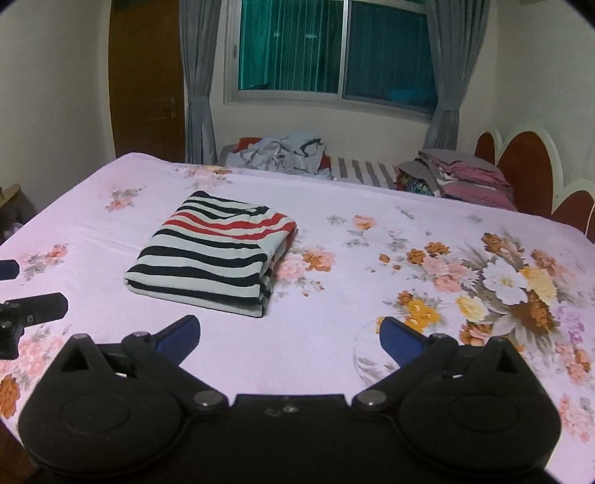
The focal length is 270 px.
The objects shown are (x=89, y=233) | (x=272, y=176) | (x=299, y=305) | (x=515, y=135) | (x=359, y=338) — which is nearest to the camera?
(x=359, y=338)

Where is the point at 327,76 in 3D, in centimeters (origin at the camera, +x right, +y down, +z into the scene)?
(28.2, -133.3, 178.6)

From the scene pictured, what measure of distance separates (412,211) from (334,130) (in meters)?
1.508

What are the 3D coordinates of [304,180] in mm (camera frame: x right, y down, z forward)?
(38, -206, 769)

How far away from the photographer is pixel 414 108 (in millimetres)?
1779

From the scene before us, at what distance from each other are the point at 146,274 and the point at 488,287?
23.45 inches

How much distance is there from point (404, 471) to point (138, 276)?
417 mm

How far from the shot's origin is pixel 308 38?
1.625 meters

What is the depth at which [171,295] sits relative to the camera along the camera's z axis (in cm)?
37.1

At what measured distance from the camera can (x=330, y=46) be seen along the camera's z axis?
1644mm

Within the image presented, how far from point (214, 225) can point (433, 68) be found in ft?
6.719

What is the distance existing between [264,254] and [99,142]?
8.875ft

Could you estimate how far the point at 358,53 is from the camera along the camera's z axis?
164.2 cm

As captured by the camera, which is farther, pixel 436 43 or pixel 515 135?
pixel 436 43

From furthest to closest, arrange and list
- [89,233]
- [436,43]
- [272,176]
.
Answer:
[436,43], [272,176], [89,233]

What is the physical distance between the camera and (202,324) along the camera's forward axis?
34.4cm

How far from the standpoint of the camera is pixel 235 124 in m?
1.992

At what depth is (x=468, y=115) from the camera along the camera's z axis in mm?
1653

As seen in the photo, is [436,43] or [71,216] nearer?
[71,216]

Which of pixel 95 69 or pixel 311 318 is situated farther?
pixel 95 69

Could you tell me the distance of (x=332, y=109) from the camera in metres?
1.845

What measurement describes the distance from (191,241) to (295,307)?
0.639ft

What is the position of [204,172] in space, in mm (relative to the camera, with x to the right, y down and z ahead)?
(-256, -240, 773)
